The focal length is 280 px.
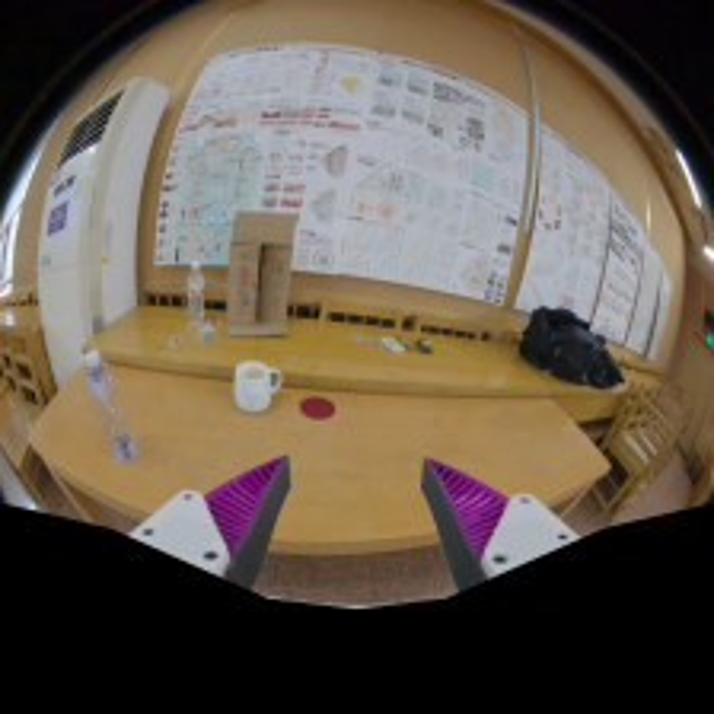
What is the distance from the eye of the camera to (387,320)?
3.999 ft

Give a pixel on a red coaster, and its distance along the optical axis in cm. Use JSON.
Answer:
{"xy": [317, 406], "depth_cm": 69.8}

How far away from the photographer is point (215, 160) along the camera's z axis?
0.808 meters

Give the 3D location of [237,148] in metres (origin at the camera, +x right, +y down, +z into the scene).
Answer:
(-0.485, -0.840, 0.803)

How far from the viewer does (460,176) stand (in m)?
0.962

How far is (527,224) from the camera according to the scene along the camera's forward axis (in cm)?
108.0

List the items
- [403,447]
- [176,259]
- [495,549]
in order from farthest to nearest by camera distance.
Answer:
[176,259], [403,447], [495,549]

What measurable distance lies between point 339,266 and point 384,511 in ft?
3.014

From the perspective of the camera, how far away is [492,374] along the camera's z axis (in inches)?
37.62

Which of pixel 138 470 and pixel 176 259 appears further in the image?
pixel 176 259

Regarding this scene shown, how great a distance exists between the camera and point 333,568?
2.826 feet

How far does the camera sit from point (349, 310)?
1.175 meters

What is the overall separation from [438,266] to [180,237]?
1.135 metres

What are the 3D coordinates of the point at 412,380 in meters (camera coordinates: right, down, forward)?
(0.163, 0.073, 0.809)

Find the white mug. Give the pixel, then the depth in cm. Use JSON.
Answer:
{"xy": [256, 387], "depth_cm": 58.8}

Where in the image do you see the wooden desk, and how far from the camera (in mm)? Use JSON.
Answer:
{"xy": [384, 463], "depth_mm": 560}

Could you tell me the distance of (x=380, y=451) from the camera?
593 mm

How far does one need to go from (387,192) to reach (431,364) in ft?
2.294

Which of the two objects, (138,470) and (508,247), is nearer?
(138,470)

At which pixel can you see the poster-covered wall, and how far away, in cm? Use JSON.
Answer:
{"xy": [352, 145], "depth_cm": 86.8}

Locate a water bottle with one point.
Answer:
(113, 409)

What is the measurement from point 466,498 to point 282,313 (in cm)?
96.5
